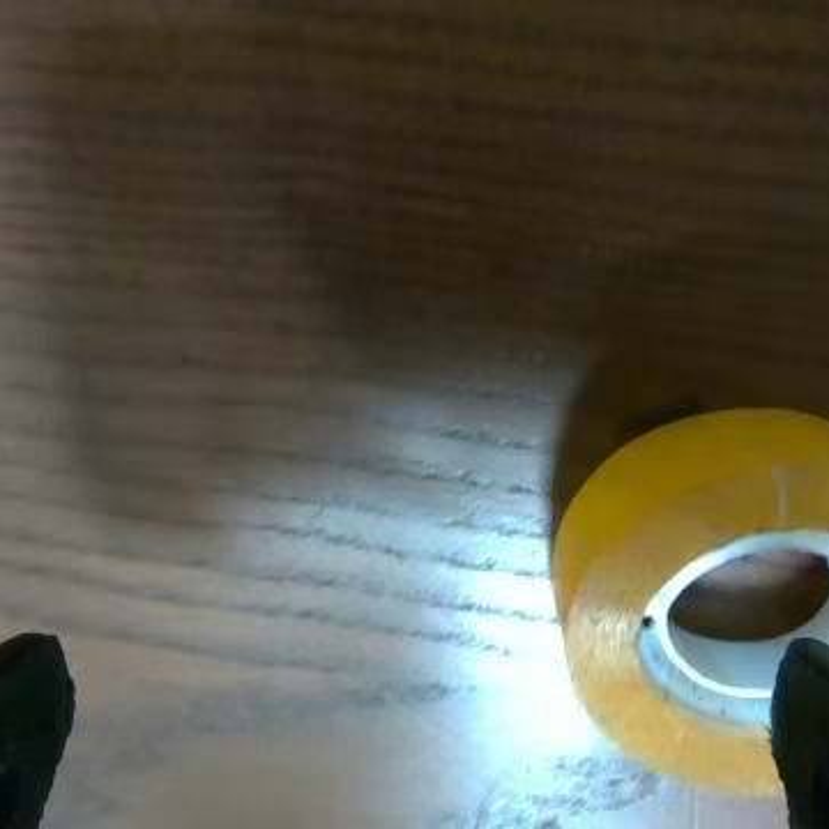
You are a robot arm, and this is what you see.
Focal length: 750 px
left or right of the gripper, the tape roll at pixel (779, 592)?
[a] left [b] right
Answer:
[b]
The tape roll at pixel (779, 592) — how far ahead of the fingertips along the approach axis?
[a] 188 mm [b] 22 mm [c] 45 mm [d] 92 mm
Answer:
[b]
